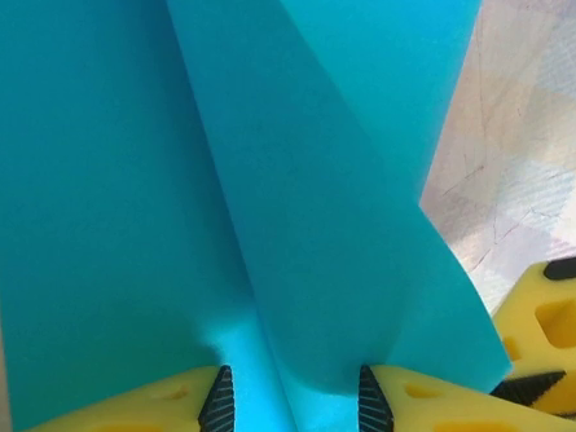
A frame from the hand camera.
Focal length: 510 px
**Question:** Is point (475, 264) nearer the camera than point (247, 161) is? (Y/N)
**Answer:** N.

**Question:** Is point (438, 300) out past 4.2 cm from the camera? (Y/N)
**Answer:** Y.

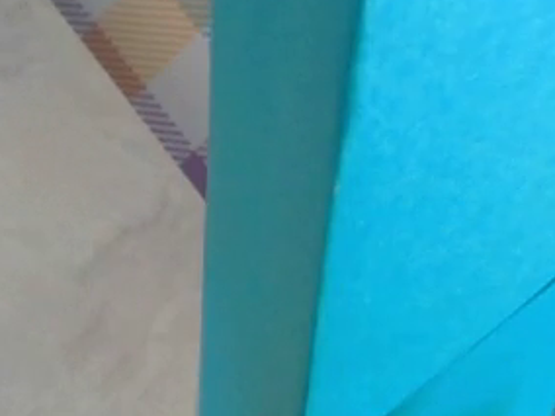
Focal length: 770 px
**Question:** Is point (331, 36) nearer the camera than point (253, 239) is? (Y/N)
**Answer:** Y.

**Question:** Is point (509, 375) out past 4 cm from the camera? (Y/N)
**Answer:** Y.

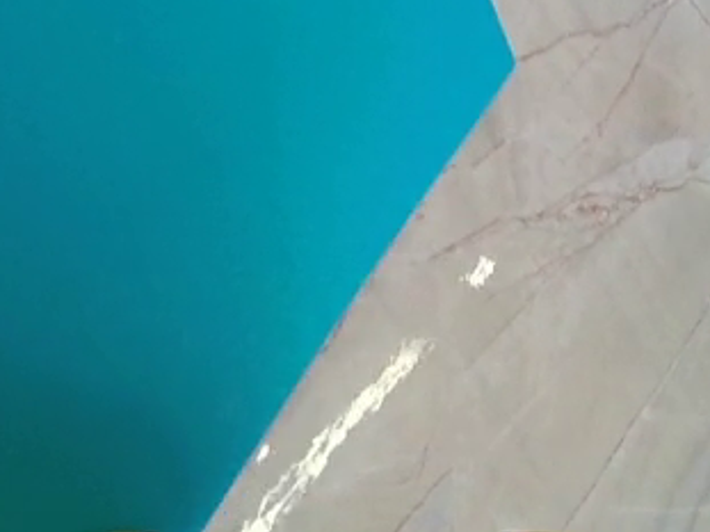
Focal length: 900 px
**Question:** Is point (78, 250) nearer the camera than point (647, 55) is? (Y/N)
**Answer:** Y.

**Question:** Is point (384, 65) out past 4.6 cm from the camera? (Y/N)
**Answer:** Y.

